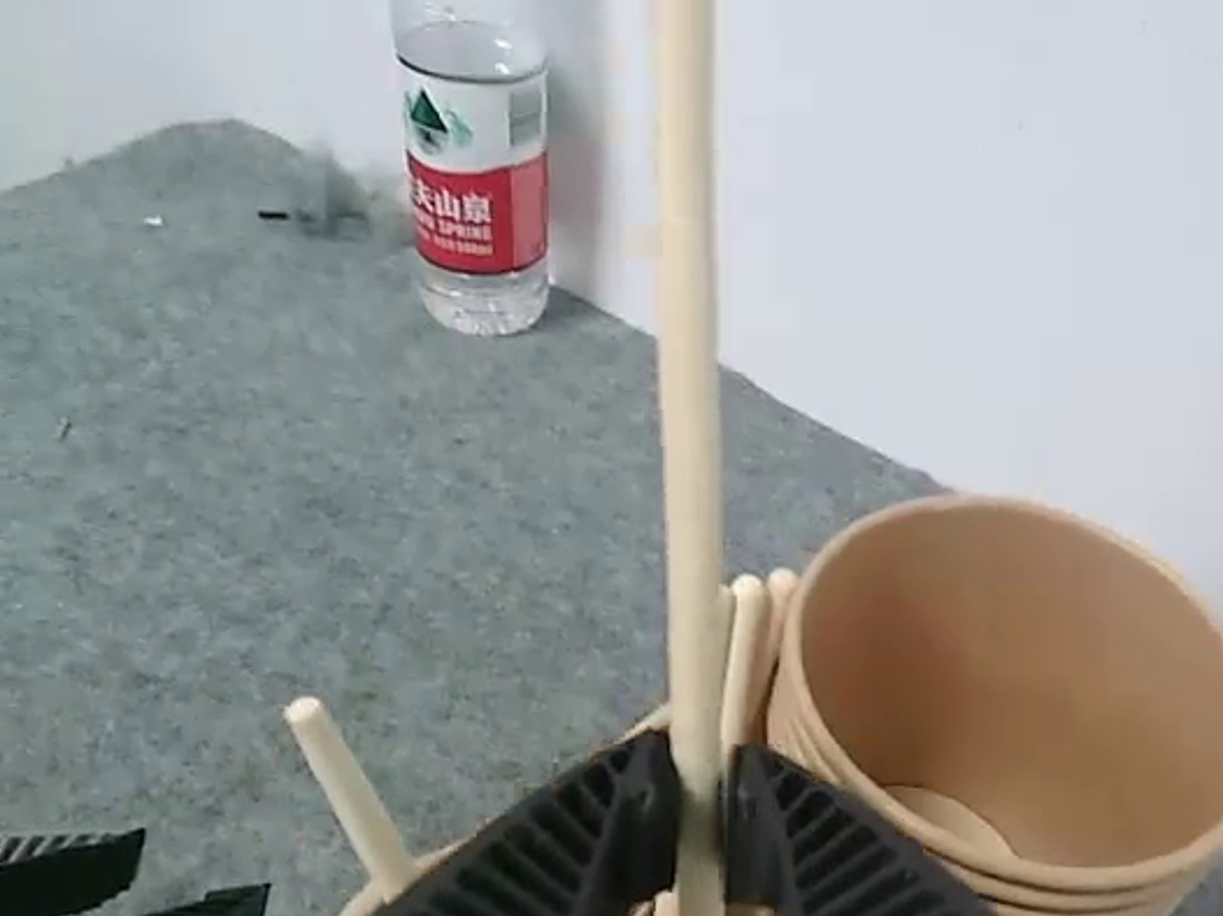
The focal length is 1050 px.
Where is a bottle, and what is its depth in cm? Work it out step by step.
Pixel: (470, 59)
Edge pixels: (407, 168), (545, 165)
Apparent size = sqrt((545 - 407)**2 + (168 - 165)**2) = 138 px
Actual size ~ 6.3 cm
Distance from the camera = focal length * actual size / apparent size = 1050 * 6.3 / 138 = 47.9 cm
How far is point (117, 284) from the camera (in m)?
0.528
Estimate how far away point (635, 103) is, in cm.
49.6
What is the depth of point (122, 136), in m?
0.764
